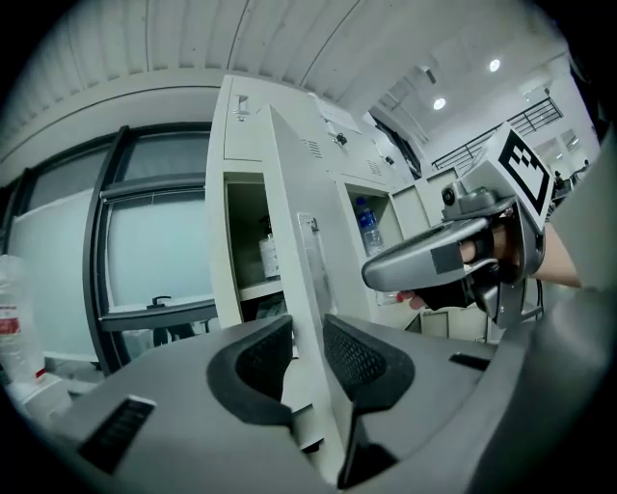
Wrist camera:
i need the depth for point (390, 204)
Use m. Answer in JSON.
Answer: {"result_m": 0.508}
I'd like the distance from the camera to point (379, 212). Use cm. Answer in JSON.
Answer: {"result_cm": 55.7}
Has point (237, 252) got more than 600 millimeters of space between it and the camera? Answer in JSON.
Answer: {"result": false}
